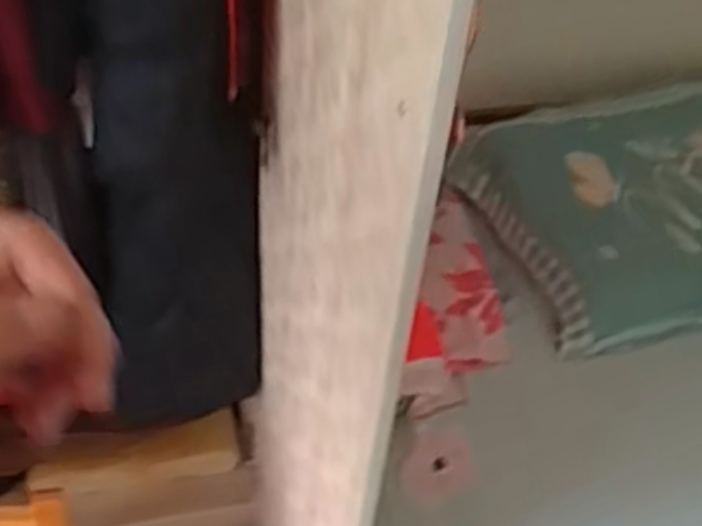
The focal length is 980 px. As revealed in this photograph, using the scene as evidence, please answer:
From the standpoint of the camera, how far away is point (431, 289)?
53.46 inches

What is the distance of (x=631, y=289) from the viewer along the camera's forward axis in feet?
4.144

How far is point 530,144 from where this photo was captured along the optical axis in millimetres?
1381

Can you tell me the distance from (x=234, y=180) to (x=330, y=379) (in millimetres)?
200

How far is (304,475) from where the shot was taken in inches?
38.88

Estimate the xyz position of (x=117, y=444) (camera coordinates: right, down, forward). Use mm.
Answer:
(-342, 267, 1408)

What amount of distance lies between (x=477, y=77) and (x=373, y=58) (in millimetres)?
1054

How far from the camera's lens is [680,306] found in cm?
127.5

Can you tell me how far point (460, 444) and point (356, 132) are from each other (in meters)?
0.603

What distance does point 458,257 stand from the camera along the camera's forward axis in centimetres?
137.8

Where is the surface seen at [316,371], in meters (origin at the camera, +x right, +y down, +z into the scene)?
(-0.032, 0.101, 0.892)

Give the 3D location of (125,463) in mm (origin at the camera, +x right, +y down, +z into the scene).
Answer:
(-331, 296, 1412)

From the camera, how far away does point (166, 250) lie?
948mm

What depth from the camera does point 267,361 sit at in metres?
1.090

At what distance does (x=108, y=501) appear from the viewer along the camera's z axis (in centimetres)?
141.6
